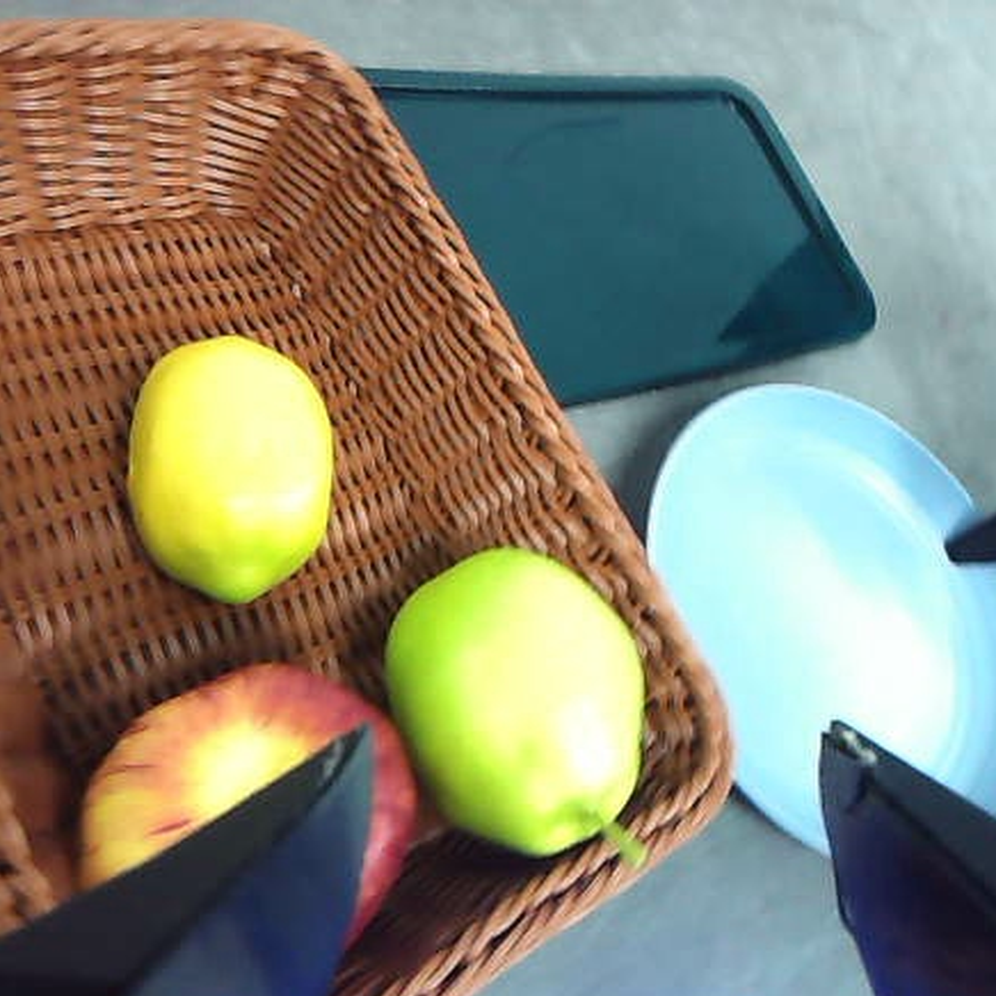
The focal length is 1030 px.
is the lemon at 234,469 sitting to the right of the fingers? No
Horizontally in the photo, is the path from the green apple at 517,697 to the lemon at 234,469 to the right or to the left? Left
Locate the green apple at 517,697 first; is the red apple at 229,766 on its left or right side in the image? Left
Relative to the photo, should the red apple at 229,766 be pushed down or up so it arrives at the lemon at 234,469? Up
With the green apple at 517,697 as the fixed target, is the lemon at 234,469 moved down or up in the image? Down
